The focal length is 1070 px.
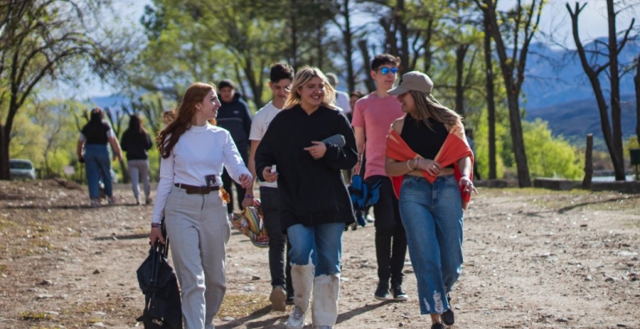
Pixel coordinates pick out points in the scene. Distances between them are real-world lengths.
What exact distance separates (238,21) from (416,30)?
17.5 metres

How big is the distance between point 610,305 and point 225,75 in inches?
1981

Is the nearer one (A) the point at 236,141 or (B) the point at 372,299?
(B) the point at 372,299

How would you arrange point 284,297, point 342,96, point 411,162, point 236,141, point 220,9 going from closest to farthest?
point 411,162 → point 284,297 → point 236,141 → point 342,96 → point 220,9

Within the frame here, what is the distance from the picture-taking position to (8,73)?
3219 cm

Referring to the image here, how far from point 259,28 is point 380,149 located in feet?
145

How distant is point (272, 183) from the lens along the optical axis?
8.48 metres

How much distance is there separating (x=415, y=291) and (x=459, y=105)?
31.8 metres

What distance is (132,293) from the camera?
9.83 meters

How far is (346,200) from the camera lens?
23.2ft

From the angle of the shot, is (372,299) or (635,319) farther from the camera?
(372,299)

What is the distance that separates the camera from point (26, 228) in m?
16.4

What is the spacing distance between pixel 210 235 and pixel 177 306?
0.51 metres

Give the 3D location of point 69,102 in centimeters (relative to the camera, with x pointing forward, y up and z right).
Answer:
(3481, 202, -817)

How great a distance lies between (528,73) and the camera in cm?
3212

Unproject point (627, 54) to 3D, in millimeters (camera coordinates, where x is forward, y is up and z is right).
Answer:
(26797, 2749, 7724)

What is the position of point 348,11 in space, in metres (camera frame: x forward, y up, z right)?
(42.38, 6.06, 1.12)

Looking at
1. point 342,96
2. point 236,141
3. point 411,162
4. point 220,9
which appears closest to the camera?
point 411,162

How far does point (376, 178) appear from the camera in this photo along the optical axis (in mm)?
8680

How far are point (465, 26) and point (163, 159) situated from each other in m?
27.2

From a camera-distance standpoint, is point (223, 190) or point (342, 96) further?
point (342, 96)

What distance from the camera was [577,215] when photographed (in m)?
14.8

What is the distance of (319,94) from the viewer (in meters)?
7.10
